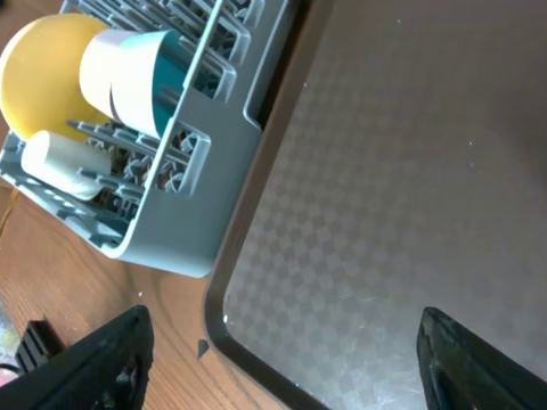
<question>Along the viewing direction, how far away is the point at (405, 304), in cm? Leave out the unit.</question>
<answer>25.5</answer>
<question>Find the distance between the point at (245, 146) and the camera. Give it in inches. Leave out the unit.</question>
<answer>14.8</answer>
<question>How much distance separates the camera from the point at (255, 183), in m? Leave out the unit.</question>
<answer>0.367</answer>
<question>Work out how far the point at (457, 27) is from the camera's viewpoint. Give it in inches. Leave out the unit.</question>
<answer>11.1</answer>
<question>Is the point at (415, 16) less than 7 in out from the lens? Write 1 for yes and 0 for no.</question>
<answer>0</answer>
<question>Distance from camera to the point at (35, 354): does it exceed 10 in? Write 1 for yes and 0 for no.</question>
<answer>1</answer>
